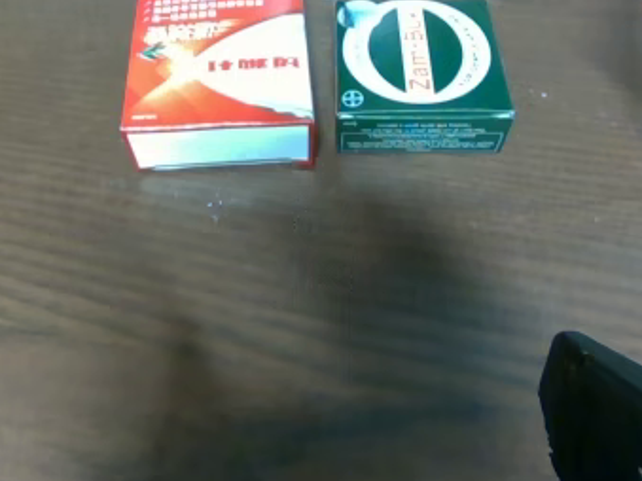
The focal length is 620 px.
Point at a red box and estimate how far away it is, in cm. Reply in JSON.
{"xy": [220, 110], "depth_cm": 22.6}
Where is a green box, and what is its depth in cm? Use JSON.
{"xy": [423, 86], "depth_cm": 22.7}
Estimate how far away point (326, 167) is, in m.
0.241
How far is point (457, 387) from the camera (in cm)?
19.0
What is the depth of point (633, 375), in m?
0.076
